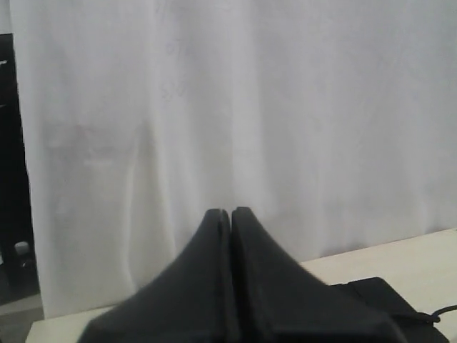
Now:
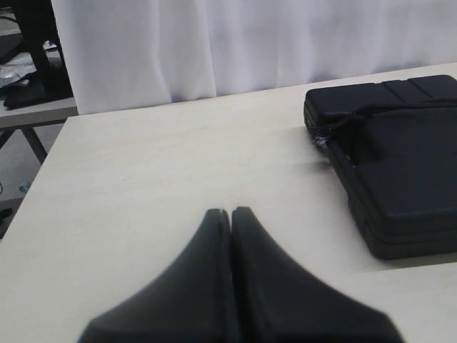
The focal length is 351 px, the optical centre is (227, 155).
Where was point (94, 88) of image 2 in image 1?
[63, 291]
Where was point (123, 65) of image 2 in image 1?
[93, 268]
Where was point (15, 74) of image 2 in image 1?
out of view
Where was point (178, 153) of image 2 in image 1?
out of view
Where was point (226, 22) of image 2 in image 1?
[190, 223]
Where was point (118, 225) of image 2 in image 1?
out of view
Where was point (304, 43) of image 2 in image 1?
hidden
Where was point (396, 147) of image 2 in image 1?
out of view
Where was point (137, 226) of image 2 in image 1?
out of view
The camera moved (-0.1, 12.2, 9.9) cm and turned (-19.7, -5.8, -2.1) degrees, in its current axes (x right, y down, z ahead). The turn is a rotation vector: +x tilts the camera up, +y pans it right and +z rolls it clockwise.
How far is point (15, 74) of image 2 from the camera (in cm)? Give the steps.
Match in image 1: out of view, so can't triangulate
Depth by eye: about 76.5 cm
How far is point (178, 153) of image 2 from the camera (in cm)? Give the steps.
Match in image 1: out of view, so can't triangulate
Depth by eye: about 52.4 cm
